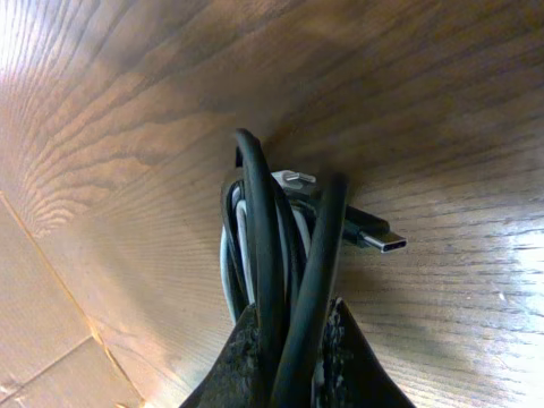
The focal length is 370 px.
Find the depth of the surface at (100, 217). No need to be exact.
Close to 0.34 m.
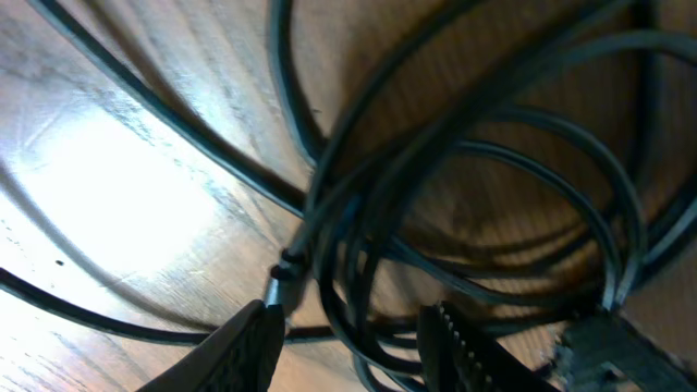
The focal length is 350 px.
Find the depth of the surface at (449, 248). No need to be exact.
Close to 0.13 m.
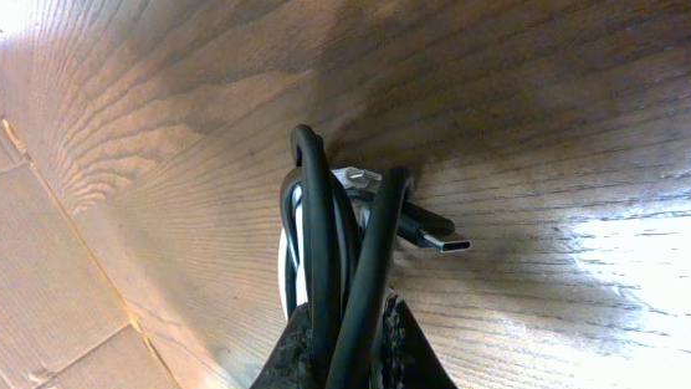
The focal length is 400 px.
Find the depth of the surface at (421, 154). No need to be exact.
Close to 0.11 m.
